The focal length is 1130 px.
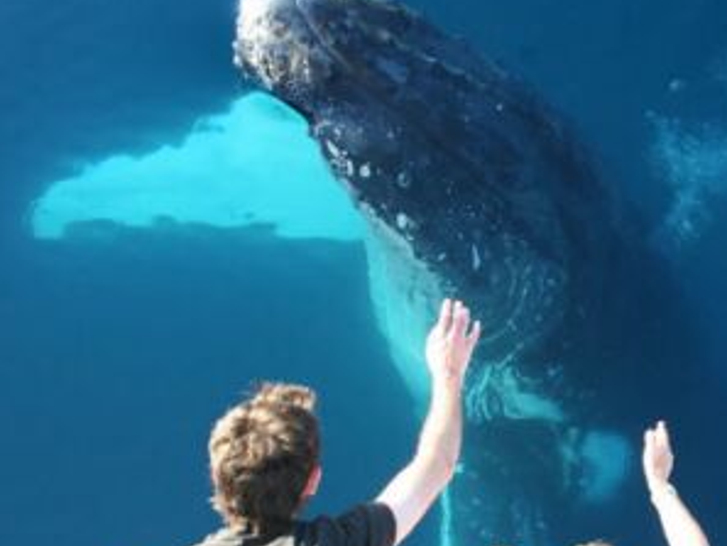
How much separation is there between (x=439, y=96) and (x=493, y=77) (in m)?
0.90

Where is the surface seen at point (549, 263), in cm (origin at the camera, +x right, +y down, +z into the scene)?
(199, -11, 1193)

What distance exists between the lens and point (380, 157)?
11664mm

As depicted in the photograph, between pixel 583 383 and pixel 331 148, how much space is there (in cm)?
374

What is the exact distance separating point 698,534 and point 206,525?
22.6ft

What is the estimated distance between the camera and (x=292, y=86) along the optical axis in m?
11.9

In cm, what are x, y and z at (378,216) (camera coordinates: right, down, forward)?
(17, -61, 1218)

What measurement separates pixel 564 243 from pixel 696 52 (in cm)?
473

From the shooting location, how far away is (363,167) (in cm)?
1177

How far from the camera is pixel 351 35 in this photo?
1176 centimetres

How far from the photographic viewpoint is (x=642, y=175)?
1402 cm

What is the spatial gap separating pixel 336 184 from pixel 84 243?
302 centimetres

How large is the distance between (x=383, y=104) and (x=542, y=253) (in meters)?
2.30

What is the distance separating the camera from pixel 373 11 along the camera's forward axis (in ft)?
39.3

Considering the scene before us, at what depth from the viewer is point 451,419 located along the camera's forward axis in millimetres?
6354

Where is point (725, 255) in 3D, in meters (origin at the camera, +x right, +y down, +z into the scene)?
(4.50, -0.21, 13.63)

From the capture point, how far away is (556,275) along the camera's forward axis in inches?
471

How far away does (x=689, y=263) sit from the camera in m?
13.5
